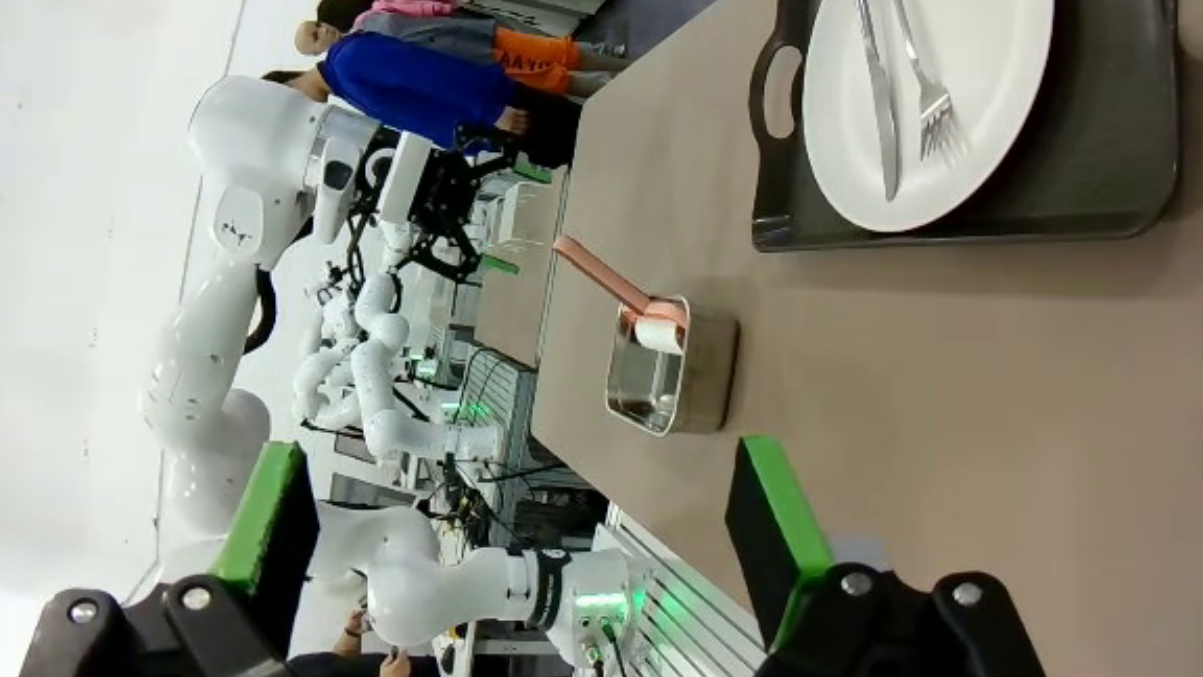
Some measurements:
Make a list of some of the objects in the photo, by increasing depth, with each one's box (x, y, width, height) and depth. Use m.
- pink-handled brush: [553, 236, 136, 117]; 0.711 m
- rectangular metal container: [606, 297, 131, 140]; 0.790 m

